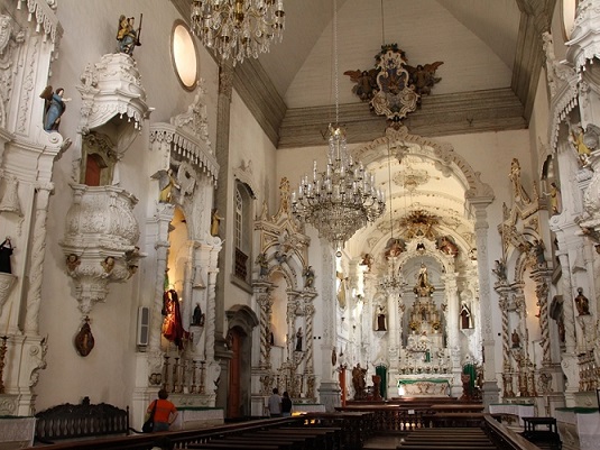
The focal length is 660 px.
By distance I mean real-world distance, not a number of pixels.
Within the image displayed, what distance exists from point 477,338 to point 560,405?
16.2 meters

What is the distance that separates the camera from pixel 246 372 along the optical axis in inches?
633

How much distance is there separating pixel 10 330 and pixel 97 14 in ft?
16.2

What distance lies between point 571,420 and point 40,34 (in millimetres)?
8891

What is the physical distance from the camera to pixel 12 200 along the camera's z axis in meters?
7.43

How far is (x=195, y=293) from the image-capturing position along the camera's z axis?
1225 cm

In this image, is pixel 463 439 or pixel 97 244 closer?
pixel 463 439

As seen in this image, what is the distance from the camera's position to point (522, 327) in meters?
16.2

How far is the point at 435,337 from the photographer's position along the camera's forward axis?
96.5 feet

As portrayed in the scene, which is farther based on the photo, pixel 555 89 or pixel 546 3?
pixel 546 3

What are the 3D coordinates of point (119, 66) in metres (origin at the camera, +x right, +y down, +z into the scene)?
(-2.54, -2.22, 9.32)

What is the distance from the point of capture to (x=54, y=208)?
8.43 m

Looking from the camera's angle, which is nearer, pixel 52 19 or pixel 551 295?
pixel 52 19

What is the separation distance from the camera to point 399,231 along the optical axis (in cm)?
2948

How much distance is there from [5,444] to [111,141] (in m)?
4.70

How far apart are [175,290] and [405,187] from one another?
46.3ft

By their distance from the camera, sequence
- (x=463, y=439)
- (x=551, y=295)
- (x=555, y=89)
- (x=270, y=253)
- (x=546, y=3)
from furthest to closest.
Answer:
(x=270, y=253) > (x=551, y=295) > (x=546, y=3) > (x=555, y=89) > (x=463, y=439)

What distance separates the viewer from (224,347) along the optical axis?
13.8 meters

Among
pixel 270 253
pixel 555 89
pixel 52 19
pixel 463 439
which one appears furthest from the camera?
pixel 270 253

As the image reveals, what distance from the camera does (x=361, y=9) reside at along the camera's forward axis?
60.3 ft

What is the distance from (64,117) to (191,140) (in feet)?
10.5

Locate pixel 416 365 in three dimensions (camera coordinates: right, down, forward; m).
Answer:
(5.01, 6.03, 28.61)

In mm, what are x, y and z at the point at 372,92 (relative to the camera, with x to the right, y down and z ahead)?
(2057, -3735, 18778)
